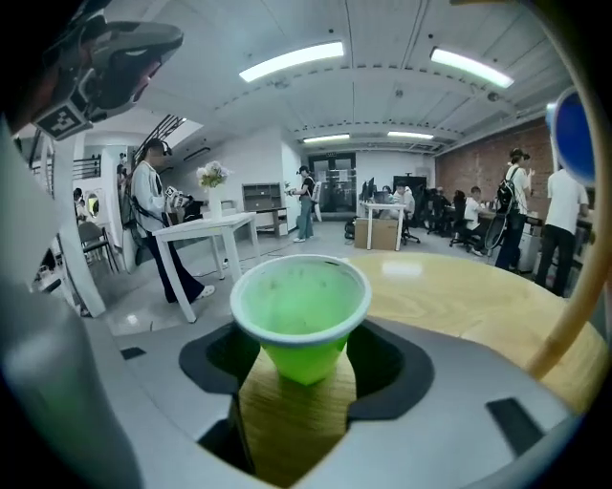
Prompt: how about the surface at (315, 176), is it farther than 3.9 meters from the camera
(yes/no)
Response: Yes.

Prompt: For this image, determine the depth of the surface at (245, 260). (Unit: m)
Response: 2.26 meters.

Prompt: How far off is the surface at (261, 228) from whoever took this picture, in m?
Response: 3.53 meters.

